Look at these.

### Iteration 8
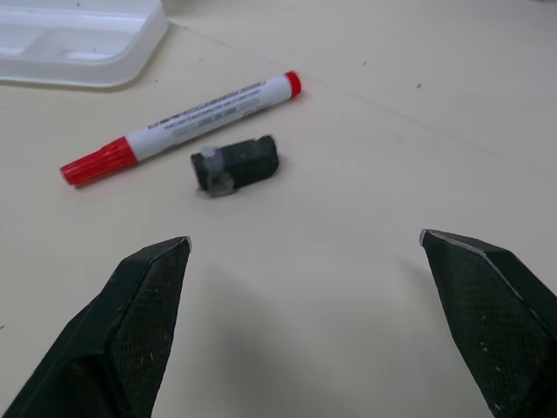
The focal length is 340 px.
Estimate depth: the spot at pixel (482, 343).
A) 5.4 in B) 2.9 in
B
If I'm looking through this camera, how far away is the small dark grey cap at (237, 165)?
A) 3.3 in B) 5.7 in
B
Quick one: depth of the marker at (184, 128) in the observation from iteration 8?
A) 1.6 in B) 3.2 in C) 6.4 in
C

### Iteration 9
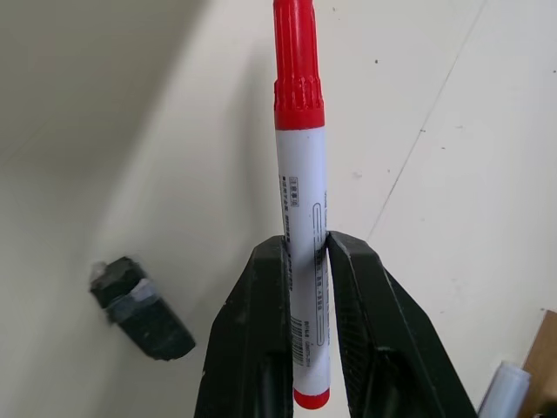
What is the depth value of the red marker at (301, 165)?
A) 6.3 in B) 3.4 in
B
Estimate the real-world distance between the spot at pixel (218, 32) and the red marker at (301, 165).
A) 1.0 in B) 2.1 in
B
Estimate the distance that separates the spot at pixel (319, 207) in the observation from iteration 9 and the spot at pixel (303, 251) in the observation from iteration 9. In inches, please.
0.5 in
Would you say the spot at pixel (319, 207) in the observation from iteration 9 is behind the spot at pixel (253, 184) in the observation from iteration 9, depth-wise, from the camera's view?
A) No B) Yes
A
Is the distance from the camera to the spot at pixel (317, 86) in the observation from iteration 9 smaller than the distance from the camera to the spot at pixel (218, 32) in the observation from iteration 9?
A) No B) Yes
B
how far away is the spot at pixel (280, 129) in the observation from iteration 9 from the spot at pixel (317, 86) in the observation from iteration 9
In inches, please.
0.5 in
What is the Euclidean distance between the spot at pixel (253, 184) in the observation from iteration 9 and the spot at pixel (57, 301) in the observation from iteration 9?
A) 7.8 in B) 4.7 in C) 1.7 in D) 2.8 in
D
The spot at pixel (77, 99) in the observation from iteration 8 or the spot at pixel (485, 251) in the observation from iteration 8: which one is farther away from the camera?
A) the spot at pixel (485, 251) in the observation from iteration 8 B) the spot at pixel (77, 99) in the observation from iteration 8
B
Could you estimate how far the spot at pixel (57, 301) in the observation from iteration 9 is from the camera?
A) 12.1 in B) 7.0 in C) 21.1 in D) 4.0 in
D
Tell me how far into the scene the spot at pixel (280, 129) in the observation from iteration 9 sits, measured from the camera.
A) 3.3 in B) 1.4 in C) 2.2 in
A
